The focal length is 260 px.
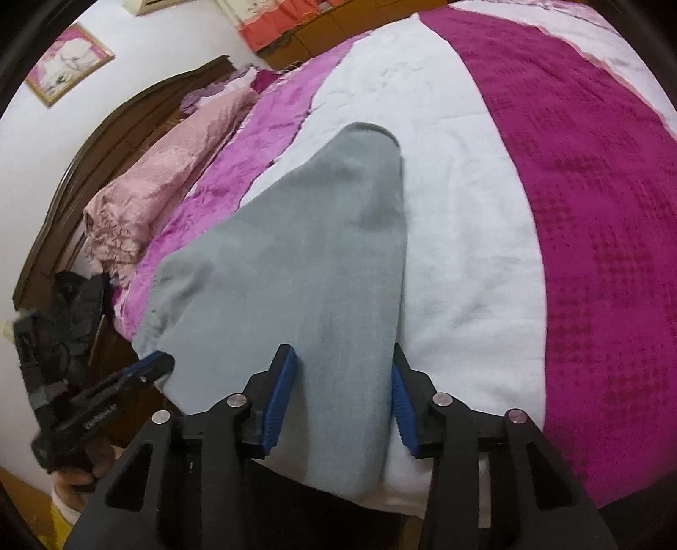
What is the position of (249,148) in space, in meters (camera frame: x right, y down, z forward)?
(-0.193, -0.291, 0.484)

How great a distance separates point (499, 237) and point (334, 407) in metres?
0.11

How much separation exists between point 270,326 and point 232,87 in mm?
1813

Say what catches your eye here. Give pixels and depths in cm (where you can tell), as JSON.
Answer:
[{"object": "pants", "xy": [304, 270], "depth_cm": 14.9}, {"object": "dark wooden headboard", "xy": [105, 140]}]

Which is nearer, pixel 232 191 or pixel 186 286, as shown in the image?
pixel 186 286

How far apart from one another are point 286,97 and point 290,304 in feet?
2.38

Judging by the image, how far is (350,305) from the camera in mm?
121

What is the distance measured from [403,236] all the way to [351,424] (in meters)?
0.10

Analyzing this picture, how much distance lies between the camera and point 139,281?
421 millimetres

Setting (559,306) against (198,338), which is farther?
(198,338)

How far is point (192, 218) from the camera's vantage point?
0.44 metres

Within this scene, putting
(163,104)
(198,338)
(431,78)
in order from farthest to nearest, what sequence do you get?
(163,104), (431,78), (198,338)

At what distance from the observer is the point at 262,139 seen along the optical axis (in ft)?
1.54

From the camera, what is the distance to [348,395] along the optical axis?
0.10 m

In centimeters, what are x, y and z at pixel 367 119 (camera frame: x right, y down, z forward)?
(3.2, -17.7, 23.9)

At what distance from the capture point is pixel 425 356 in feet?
0.34

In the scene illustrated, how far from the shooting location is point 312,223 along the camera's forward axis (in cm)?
16.0

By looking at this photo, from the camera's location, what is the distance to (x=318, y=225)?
15.5cm
